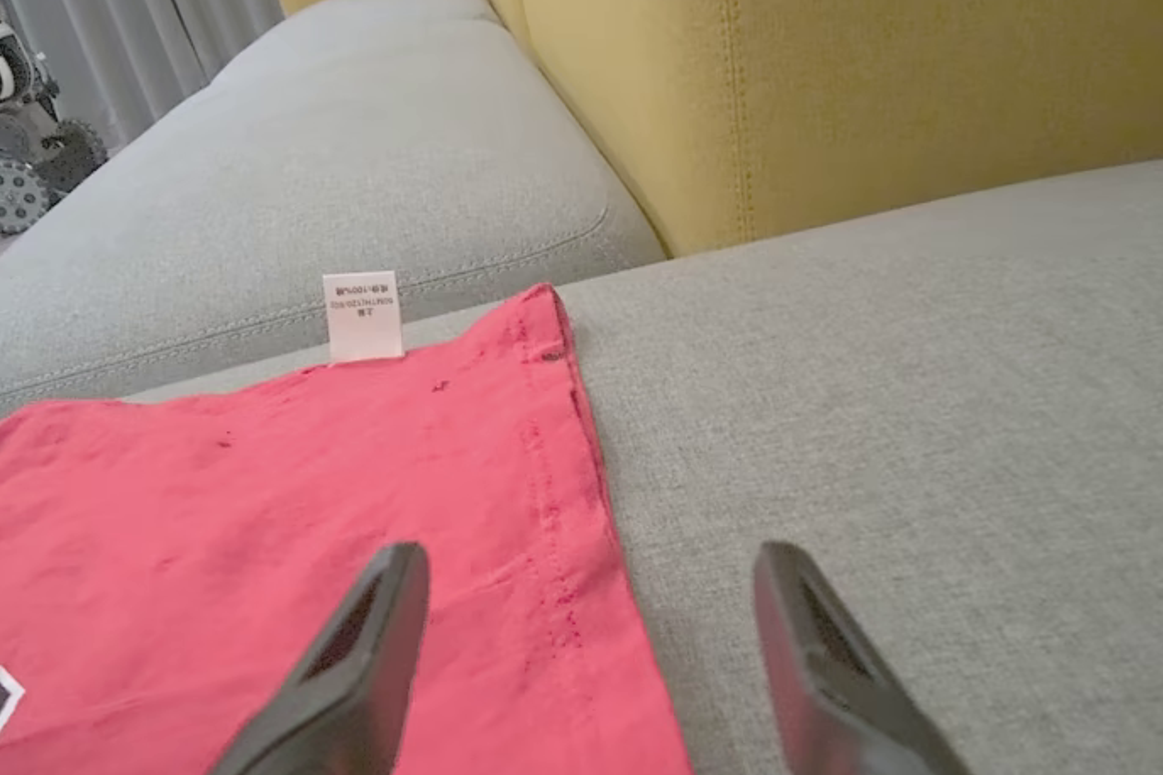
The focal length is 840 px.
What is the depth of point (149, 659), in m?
0.185
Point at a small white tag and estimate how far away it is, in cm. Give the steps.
Location: (356, 293)
Opposite edges: (359, 273), (367, 357)
Size in pixels = sqrt((367 - 359)^2 + (357 - 273)^2) = 84 px
True size ≈ 3.0 cm
Depth = focal length * true size / size in pixels = 840 * 3.0 / 84 = 30.0 cm
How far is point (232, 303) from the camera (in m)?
0.513
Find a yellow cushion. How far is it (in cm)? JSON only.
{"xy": [876, 14], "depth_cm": 40.9}
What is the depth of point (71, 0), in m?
3.001
